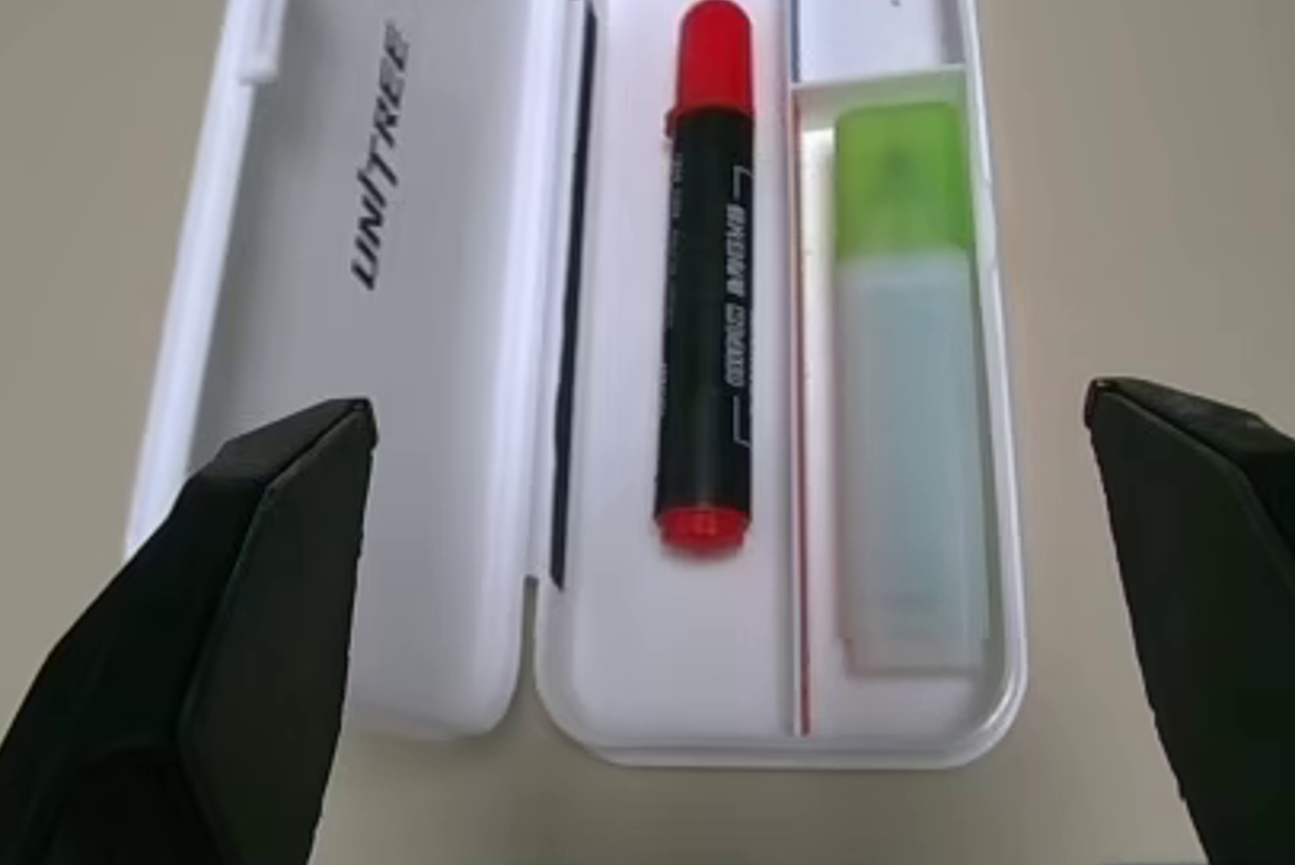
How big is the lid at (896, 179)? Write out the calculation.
Actual span ≈ 2.6 cm
Endpoints: (835, 183), (966, 175)
Span in pixels = √((966 - 835)² + (183 - 175)²) = 131 px
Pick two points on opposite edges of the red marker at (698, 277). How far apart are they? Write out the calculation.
Actual span ≈ 1.7 cm
Endpoints: (669, 276), (752, 279)
Span in pixels = √((752 - 669)² + (279 - 276)²) = 83 px
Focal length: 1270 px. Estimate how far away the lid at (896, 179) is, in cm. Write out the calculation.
Distance from the camera = focal length · actual span / span in pixels = 1270 · 2.6 / 131 = 25.2 cm
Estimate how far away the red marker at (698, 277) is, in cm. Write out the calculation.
Distance from the camera = focal length · actual span / span in pixels = 1270 · 1.7 / 83 = 26.0 cm
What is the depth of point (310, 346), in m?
0.198
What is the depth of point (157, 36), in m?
0.328
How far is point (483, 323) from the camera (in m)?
0.250
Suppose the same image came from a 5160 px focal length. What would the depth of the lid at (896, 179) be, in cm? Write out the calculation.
Distance from the camera = focal length · actual span / span in pixels = 5160 · 2.6 / 131 = 102.4 cm
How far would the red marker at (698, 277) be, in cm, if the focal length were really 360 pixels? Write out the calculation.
Distance from the camera = focal length · actual span / span in pixels = 360 · 1.7 / 83 = 7.4 cm
